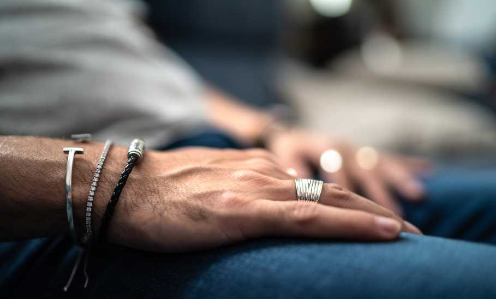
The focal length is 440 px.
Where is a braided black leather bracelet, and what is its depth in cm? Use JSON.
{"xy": [123, 178], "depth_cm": 24.9}
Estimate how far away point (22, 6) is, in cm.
34.7
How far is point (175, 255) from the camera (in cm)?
24.9
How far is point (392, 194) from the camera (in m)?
0.368
